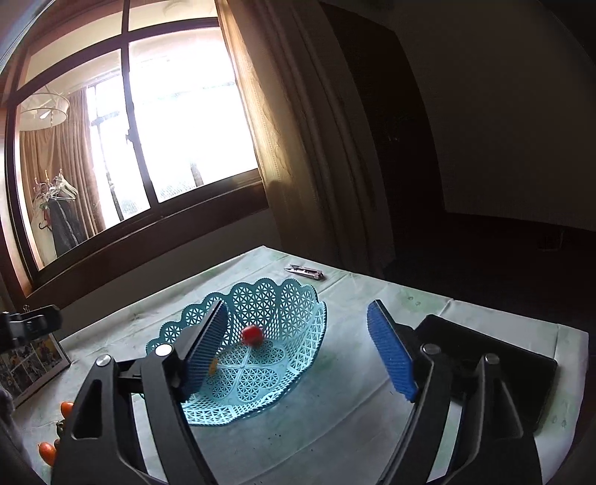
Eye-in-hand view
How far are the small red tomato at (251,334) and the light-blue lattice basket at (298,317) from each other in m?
0.06 m
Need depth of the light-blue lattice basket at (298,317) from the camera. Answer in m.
0.25 m
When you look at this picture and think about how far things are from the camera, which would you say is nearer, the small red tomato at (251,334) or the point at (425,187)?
The small red tomato at (251,334)
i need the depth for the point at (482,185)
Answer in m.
1.60 m
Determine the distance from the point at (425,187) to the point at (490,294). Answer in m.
1.07 m
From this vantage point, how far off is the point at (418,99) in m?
1.62 m
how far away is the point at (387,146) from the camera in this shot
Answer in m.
1.35 m
